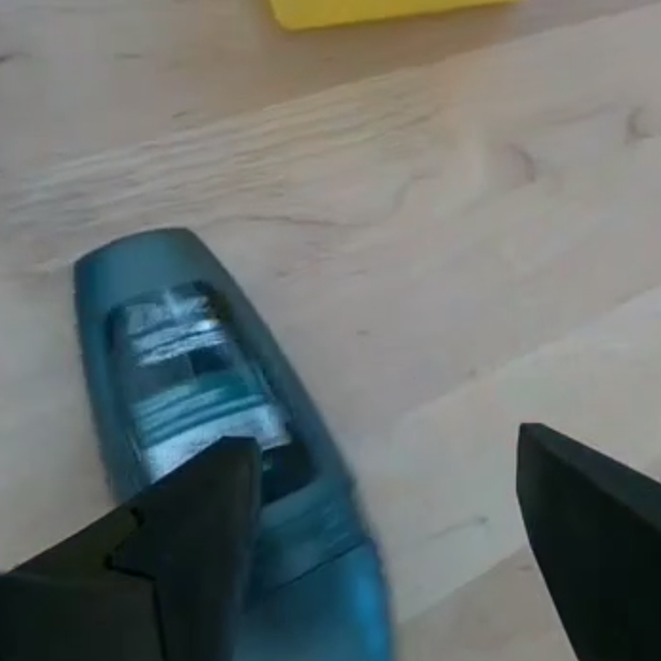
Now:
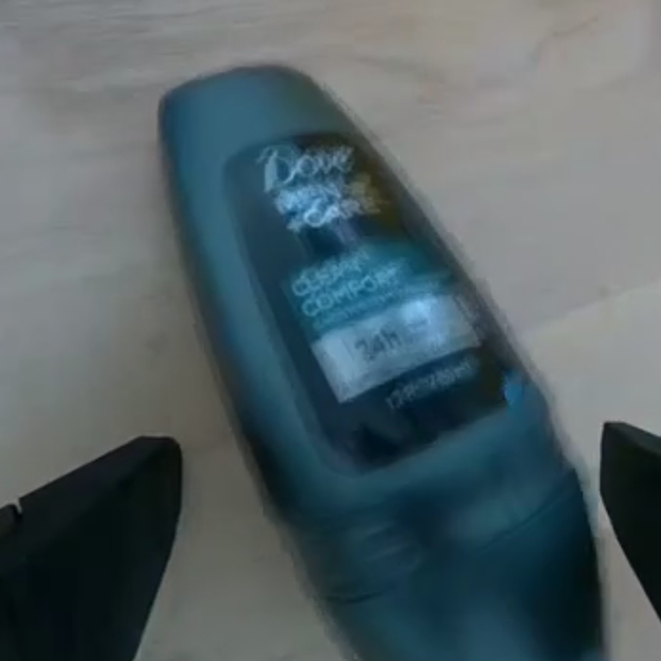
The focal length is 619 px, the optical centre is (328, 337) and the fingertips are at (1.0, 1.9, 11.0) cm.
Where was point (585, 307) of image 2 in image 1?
[459, 386]
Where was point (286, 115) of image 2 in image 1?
[166, 271]
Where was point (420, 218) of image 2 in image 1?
[268, 344]
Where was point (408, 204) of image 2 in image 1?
[258, 334]
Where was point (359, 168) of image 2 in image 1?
[213, 309]
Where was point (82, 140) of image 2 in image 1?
[40, 308]
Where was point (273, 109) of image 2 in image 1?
[156, 267]
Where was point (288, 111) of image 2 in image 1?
[168, 268]
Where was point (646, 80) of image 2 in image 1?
[490, 204]
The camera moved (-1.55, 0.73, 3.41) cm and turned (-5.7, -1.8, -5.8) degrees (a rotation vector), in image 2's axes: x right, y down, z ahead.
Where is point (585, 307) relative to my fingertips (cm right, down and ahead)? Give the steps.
Same point in image 1: (459, 386)
Lens distortion: small
Corrected for the turn = (459, 386) rotated by (5.7, 1.8, 5.8) degrees = (476, 339)
Disparity in x = 476 - 585 = -109 px
Pixels from centre = 476 - 328 = 148 px
Depth = (focal length * move right - pixels from centre * move ahead) / disparity = (619 * (-1.55) - 148 * 3.41) / (-109) = (-959.45 - 504.68) / (-109) = -1464.13 / (-109) = 13.4 cm
Right of the camera = (x - centre x) * depth / focal length = (585 - 328) * 13.4 / 619 = 5.6 cm
Down from the camera = (y - centre y) * depth / focal length = (307 - 337) * 13.4 / 619 = -0.6 cm
From the fingertips = (right, down, depth) - fingertips = (5.6, -0.6, 13.4) - (1.0, 1.9, 11.0) = (4.6, -2.5, 2.4) cm
Is that point where the fingertips would close? no
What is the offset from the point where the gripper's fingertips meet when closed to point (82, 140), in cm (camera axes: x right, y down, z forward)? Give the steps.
Same point in image 1: (40, 308)
Lens distortion: small
Corrected for the turn = (40, 308) rotated by (5.7, 1.8, 5.8) degrees = (68, 219)
Disparity in y = 219 - 140 = 79 px
Pixels from centre = 219 - 337 = -118 px
Depth = (focal length * move down - pixels from centre * move ahead) / disparity = (619 * 0.73 - (-118) * 3.41) / 79 = (451.87 - (-402.38)) / 79 = 854.25 / 79 = 10.8 cm
Right of the camera = (x - centre x) * depth / focal length = (82 - 328) * 10.8 / 619 = -4.3 cm
Down from the camera = (y - centre y) * depth / focal length = (140 - 337) * 10.8 / 619 = -3.4 cm
From the fingertips = (right, down, depth) - fingertips = (-4.3, -3.4, 10.8) - (1.0, 1.9, 11.0) = (-5.3, -5.3, -0.2) cm
Is that point where the fingertips would close? no
